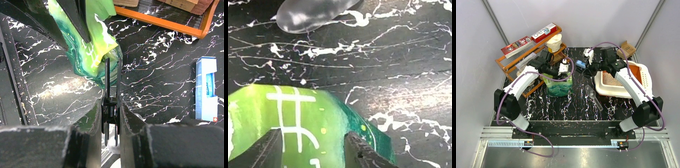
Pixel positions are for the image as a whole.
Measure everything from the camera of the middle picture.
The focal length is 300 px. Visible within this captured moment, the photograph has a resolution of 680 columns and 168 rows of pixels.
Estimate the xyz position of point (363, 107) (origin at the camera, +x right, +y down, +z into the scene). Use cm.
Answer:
(2.6, 2.7, 34.6)

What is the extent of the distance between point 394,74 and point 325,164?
0.629 ft

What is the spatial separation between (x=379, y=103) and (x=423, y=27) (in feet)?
0.334

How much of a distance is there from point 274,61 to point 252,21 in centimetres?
6.1

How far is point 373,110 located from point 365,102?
13 mm

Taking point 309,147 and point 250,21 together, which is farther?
point 250,21

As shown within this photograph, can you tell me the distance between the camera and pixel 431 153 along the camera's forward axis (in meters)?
0.330

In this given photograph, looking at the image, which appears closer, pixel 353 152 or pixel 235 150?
pixel 353 152

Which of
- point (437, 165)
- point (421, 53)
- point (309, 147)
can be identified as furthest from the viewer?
point (421, 53)

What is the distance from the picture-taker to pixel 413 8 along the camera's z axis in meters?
0.362

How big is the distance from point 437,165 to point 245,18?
11.40 inches

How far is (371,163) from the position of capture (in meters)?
0.101

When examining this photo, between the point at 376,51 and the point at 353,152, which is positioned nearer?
the point at 353,152

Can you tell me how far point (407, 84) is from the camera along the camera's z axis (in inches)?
13.63

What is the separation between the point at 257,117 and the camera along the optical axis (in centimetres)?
14.7

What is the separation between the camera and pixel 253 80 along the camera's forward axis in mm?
363

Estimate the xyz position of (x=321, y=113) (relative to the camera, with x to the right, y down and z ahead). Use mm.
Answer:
(-12, 19, 189)

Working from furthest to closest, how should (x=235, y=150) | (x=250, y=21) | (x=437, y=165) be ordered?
(x=250, y=21), (x=437, y=165), (x=235, y=150)

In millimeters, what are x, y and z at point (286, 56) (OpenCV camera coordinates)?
(-66, -34, 365)

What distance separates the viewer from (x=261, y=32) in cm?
37.5

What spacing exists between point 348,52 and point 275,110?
0.694 ft

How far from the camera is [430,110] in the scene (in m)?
0.339

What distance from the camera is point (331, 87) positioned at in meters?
0.353
